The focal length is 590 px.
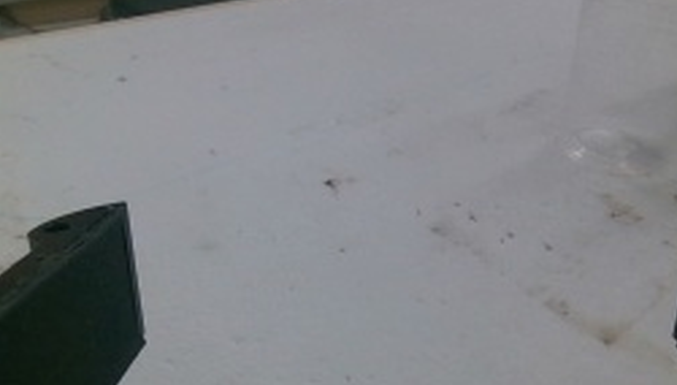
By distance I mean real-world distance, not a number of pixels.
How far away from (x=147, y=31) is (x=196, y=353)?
0.287 metres

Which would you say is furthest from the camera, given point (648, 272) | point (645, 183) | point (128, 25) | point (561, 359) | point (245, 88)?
point (128, 25)

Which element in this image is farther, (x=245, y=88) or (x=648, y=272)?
(x=245, y=88)

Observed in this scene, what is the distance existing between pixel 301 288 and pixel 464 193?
0.279ft

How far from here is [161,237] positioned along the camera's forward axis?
20.4 centimetres

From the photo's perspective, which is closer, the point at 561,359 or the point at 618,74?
the point at 561,359

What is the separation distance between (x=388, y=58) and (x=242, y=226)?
0.193 m

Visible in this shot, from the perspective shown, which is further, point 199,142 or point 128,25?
point 128,25

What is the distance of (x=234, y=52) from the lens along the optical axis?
36.0 centimetres

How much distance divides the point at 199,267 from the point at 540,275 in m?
0.113

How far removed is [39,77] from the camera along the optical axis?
1.049 ft

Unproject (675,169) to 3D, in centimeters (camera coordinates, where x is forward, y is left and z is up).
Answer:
(25.8, -15.1, 1.0)

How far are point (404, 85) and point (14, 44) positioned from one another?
23.7cm

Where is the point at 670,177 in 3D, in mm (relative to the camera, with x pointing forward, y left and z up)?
(251, -144, 6)

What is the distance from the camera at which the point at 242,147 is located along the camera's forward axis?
26.0 cm

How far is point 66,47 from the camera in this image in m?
0.358

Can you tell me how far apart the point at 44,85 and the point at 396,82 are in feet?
0.613

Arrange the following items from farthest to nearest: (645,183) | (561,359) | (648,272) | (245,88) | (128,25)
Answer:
(128,25) → (245,88) → (645,183) → (648,272) → (561,359)

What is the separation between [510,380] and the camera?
6.09 inches

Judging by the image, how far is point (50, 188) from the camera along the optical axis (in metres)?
0.228

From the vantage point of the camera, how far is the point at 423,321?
0.173 meters

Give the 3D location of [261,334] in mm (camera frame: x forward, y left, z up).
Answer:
(167, 22, -41)

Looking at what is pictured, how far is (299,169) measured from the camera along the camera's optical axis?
246mm
